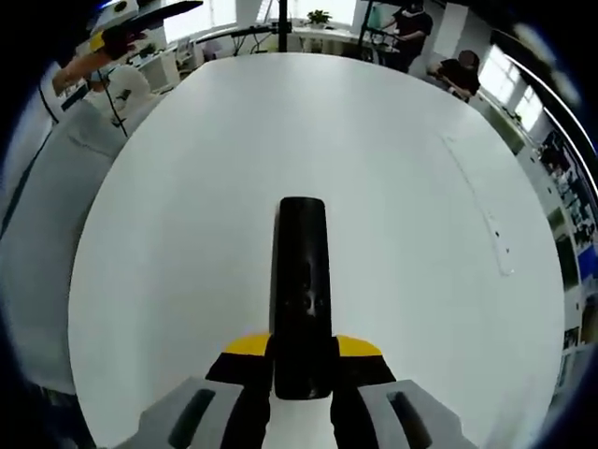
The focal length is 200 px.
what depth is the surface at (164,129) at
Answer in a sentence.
The surface at (164,129) appears at a camera distance of 0.233 m.

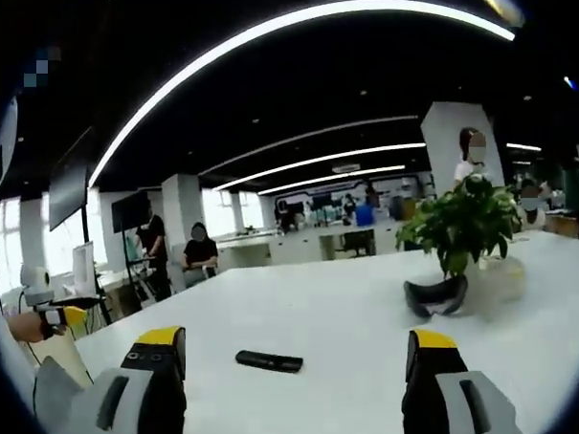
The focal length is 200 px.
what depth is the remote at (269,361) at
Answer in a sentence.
The remote at (269,361) appears at a camera distance of 0.323 m.

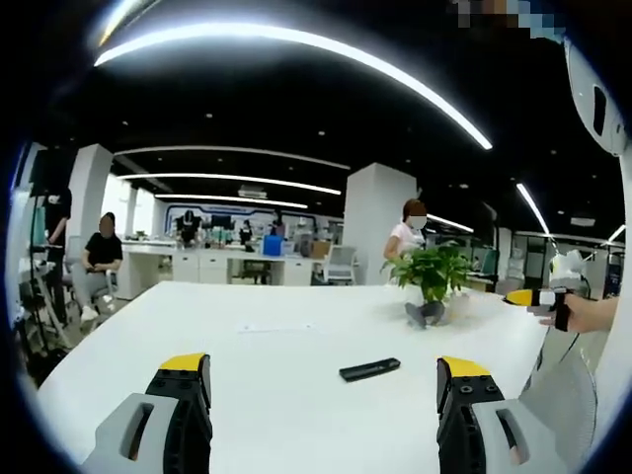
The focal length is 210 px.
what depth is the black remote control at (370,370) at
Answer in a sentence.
The black remote control at (370,370) appears at a camera distance of 0.395 m.

